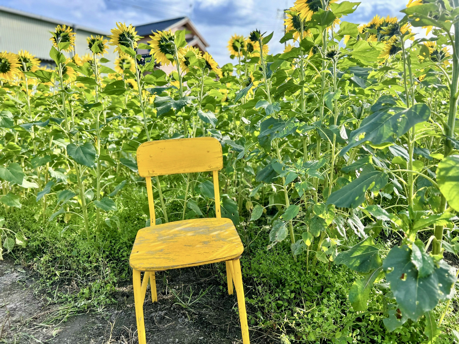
Of the pair the chair seat @ (x=185, y=244) and the chair backrest, the one farther out is the chair backrest.
Seen from the camera, the green leaf @ (x=387, y=125) lies at a depth of 103.0 centimetres.
From the lens, the chair leg @ (x=229, y=276) is about 168.1 centimetres away.
The camera is separated from point (x=317, y=271) by 157.3 centimetres.
